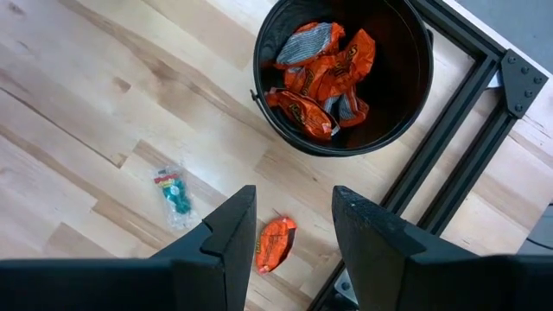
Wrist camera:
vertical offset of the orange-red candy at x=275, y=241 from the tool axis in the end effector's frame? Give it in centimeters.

down by 15.2 cm

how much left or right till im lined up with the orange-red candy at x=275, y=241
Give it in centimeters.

left by 1.0 cm

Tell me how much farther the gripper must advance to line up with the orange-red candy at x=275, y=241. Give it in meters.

roughly 0.172 m

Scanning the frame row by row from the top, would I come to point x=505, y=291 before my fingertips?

no

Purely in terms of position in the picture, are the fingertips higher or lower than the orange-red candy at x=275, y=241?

higher

